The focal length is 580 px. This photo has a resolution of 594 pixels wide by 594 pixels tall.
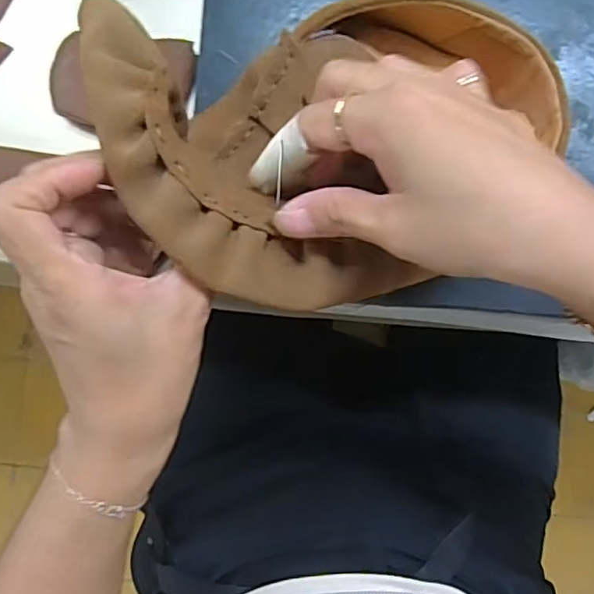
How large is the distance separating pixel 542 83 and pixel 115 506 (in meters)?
0.291

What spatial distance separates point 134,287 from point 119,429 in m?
0.062

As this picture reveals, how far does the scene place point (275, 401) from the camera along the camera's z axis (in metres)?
0.523

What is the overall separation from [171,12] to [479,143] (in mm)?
284

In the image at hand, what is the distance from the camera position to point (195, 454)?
50.8 centimetres

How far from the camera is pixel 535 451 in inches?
20.33

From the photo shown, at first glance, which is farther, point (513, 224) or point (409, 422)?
point (409, 422)

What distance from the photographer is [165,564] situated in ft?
1.419

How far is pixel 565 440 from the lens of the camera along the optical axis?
122.1 cm

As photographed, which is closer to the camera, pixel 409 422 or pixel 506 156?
pixel 506 156

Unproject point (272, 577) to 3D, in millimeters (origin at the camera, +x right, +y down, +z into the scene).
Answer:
(-15, 192, 396)

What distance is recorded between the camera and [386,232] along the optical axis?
0.212 meters

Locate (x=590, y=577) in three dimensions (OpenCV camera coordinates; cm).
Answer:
(61.9, 59.1, 113.6)

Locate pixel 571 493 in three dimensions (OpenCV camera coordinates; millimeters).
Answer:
(601, 431, 1191)

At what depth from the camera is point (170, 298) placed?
0.249 meters

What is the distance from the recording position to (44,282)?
0.224 m

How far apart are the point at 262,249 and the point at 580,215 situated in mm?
127

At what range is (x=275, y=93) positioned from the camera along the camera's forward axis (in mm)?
296

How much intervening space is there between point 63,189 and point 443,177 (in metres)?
0.139

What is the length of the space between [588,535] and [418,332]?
949 mm
